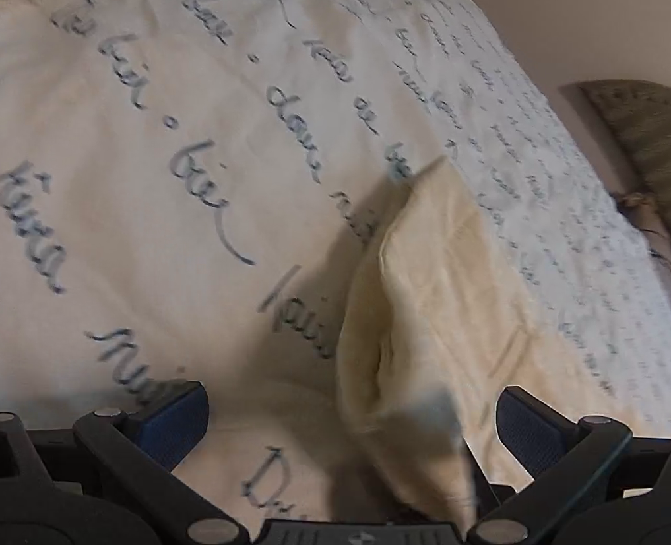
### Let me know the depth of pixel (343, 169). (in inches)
9.8

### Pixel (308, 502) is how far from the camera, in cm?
16.2

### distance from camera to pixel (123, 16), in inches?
7.6

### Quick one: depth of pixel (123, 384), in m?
0.141

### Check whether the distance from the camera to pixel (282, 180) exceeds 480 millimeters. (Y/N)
N

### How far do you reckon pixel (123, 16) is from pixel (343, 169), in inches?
5.4

